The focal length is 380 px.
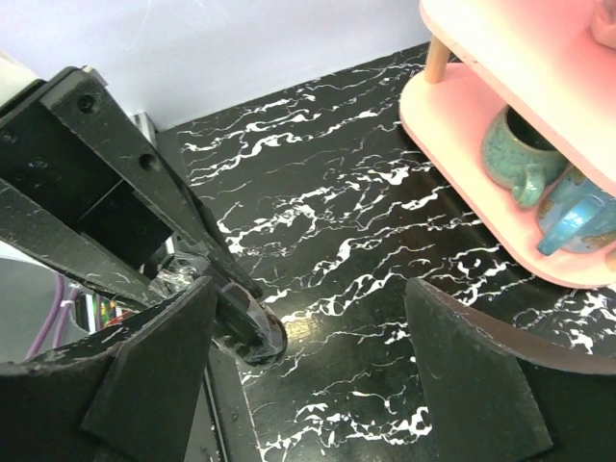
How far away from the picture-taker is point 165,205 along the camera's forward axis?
17.2 centimetres

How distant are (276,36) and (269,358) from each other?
1.902ft

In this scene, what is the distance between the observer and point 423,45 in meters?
0.66

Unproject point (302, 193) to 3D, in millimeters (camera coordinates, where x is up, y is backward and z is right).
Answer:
(59, -546, -13)

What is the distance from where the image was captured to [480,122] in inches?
21.04

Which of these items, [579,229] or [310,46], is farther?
[310,46]

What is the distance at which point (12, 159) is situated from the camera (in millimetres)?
152

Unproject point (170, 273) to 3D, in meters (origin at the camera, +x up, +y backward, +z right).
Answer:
(-0.017, -0.164, -0.061)

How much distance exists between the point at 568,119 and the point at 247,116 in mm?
452

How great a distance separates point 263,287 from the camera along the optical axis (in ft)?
1.60

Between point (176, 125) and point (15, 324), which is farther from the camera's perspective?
point (176, 125)

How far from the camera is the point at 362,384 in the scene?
1.399ft

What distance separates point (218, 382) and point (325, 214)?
25.6 centimetres

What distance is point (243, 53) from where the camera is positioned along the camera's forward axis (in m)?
0.61

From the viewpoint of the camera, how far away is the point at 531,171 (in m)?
0.41

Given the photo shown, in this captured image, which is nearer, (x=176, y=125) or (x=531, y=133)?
(x=531, y=133)

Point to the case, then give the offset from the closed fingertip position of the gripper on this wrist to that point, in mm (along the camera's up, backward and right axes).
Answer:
(248, 325), offset (-18, -7, -24)

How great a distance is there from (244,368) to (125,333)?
1.251 ft
